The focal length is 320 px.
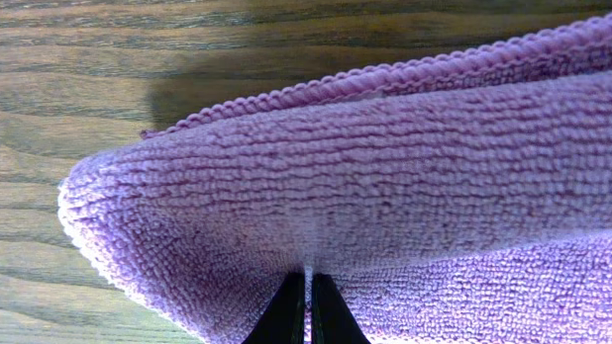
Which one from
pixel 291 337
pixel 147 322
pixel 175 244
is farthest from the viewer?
pixel 147 322

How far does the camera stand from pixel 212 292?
0.294ft

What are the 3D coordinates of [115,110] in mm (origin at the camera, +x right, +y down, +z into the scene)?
(-50, -16, 84)

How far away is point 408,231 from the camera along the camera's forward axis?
3.00 inches

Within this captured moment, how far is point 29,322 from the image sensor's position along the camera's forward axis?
0.120 m

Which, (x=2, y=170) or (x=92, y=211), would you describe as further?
(x=2, y=170)

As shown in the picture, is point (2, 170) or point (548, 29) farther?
point (2, 170)

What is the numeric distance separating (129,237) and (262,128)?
0.043 metres

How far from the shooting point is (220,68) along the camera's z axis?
0.077 meters

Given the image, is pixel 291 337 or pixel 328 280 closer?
pixel 291 337

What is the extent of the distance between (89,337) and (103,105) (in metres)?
0.092

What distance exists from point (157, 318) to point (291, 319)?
7.0cm

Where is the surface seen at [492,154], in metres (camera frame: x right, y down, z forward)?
(0.040, -0.004, 0.068)

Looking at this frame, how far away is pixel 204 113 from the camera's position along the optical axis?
0.079 m

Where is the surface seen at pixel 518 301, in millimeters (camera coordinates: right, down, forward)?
(62, 38, 93)

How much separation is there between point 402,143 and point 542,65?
0.035m

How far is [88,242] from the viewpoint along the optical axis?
0.076m

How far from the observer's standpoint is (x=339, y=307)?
70 millimetres

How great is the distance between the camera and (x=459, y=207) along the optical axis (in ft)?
0.236

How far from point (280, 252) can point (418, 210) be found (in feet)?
0.118

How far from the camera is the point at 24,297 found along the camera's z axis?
0.115m

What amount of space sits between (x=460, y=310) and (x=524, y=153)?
2.08 inches

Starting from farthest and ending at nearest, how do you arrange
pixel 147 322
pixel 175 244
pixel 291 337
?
1. pixel 147 322
2. pixel 175 244
3. pixel 291 337
